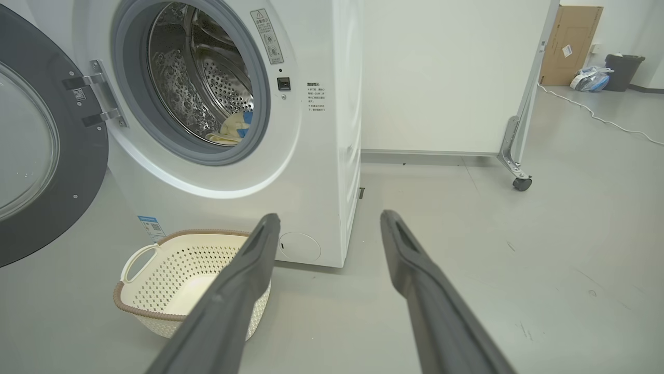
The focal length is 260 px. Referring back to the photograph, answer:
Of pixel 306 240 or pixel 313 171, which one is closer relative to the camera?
pixel 313 171

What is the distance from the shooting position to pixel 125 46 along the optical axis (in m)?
0.468

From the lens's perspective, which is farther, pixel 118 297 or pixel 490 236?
pixel 490 236

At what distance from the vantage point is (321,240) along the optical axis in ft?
2.012

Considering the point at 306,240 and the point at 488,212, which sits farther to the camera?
the point at 488,212

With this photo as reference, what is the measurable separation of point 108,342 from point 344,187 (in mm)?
630

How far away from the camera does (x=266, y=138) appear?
515 millimetres

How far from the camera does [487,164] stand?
1.155m

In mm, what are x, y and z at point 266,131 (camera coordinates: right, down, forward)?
(-125, -105, 506)

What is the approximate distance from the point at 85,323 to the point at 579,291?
3.916 feet

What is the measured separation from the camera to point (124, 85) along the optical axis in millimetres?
509

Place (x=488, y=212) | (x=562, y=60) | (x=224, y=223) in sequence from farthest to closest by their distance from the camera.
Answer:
(x=562, y=60), (x=488, y=212), (x=224, y=223)

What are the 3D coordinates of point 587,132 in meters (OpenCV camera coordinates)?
(1.508, -0.306, 1.449)

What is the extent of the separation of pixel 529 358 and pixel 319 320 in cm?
42.2

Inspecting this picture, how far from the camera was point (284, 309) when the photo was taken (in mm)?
593

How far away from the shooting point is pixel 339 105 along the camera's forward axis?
0.454m

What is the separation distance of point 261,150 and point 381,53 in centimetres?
68.7

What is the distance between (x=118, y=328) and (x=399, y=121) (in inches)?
43.71

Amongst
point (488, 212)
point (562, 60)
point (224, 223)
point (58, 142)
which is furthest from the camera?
point (562, 60)

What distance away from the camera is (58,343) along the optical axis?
548mm

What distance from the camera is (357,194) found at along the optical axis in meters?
0.919

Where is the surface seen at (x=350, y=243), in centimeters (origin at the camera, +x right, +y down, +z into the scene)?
(6.0, 17.6, 76.4)

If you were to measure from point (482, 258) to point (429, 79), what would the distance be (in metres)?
0.670
